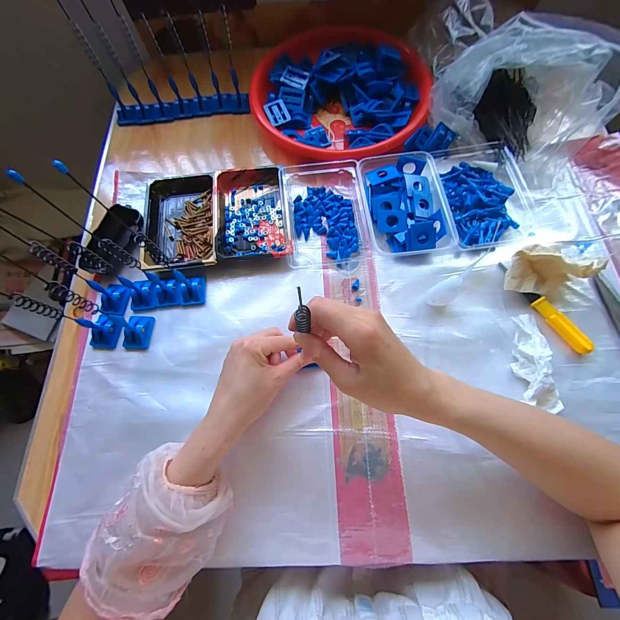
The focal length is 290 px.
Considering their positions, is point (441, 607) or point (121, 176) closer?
point (441, 607)

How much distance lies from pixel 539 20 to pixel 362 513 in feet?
2.267

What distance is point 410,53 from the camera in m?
0.502

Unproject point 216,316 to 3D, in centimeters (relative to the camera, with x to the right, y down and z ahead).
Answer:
(-12.9, 0.9, 40.4)

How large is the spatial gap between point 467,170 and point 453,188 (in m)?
0.036

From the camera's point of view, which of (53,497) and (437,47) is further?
(437,47)

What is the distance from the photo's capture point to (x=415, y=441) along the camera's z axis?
34.1cm

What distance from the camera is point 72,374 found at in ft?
1.265

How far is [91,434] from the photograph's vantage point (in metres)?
0.354

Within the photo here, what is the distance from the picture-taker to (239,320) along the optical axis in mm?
401

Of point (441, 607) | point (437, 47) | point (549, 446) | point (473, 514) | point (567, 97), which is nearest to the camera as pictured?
point (549, 446)

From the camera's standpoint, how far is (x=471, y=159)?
460 mm

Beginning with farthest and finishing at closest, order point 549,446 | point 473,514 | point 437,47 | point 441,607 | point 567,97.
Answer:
point 437,47, point 567,97, point 473,514, point 441,607, point 549,446

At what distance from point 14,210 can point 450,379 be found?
1.310 metres

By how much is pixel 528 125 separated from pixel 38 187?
148.4cm

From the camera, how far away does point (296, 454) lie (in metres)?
0.341

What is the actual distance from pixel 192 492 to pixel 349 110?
59.7 centimetres

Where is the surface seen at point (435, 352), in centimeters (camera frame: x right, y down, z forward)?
(16.1, 5.4, 37.6)

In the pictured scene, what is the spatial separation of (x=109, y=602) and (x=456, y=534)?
0.335m

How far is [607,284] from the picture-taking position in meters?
0.392

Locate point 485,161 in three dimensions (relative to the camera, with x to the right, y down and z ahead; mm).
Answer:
(274, -232, 458)

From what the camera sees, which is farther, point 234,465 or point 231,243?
point 231,243

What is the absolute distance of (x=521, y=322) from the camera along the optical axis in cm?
36.8
